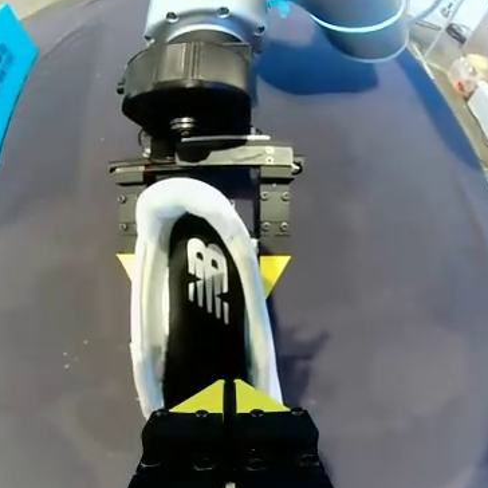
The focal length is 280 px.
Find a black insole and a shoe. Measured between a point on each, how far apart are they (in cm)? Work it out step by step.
Black insole: pixel (204, 354), depth ~ 18.6 cm
Shoe: pixel (199, 314), depth ~ 19.3 cm
Difference in the image plane ~ 2.7 cm
Depth difference = 19.3 - 18.6 = 0.7 cm
Total distance = sqrt(difference in the image plane**2 + depth difference**2) = sqrt(2.7**2 + 0.7**2) = 2.8 cm
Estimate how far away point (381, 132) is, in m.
0.257
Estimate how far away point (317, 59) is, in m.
0.276
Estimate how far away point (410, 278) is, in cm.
23.0
